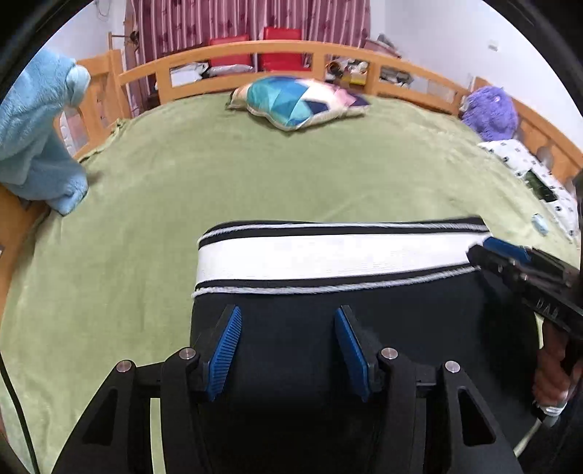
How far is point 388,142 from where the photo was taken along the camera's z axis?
46.3cm

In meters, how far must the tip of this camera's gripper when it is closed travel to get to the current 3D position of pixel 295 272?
0.024

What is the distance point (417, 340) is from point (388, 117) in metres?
0.793

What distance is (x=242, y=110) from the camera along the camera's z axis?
0.579m

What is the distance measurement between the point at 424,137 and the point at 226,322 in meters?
0.759

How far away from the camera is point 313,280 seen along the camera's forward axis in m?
0.135

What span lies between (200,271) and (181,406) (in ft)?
0.341

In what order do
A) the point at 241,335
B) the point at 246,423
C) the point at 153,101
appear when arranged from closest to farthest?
the point at 246,423 < the point at 241,335 < the point at 153,101

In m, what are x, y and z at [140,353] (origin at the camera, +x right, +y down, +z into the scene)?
(-0.134, 0.091, 0.155)

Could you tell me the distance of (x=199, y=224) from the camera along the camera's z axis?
0.859 ft

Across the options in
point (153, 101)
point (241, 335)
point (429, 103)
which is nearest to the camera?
point (241, 335)

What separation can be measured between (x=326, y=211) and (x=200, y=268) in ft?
0.607

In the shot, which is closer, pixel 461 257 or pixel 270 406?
pixel 270 406

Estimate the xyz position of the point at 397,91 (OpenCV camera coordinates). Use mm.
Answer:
(560, -831, 827)

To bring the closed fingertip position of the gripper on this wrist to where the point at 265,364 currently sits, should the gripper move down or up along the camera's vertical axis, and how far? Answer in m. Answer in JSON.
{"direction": "down", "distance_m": 0.022}

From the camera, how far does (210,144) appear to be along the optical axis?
1.381ft

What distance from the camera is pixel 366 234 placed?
0.158m

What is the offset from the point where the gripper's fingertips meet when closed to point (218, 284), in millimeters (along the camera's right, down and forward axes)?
(-43, -16, 1)

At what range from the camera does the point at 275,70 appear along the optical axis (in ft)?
4.072

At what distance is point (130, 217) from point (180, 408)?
1.057 feet

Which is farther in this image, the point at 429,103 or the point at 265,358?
the point at 429,103

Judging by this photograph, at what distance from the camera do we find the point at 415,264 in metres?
0.149

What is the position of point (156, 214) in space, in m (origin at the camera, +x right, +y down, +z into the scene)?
(-0.188, -0.055, 0.276)

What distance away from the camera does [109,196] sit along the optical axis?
0.316 metres

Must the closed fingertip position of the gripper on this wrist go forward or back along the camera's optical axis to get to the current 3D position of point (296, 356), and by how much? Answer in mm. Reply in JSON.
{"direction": "back", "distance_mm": 23}

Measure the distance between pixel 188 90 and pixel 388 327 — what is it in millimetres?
1022
